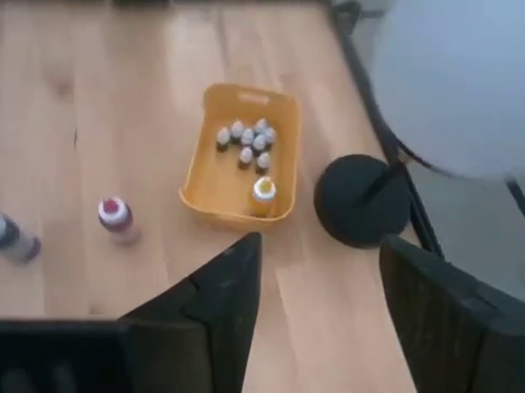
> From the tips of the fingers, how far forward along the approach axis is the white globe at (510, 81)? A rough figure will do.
167 mm.
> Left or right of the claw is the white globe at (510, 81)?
Right.
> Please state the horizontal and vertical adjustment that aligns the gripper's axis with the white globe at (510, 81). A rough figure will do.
Right: 146 mm; up: 44 mm.
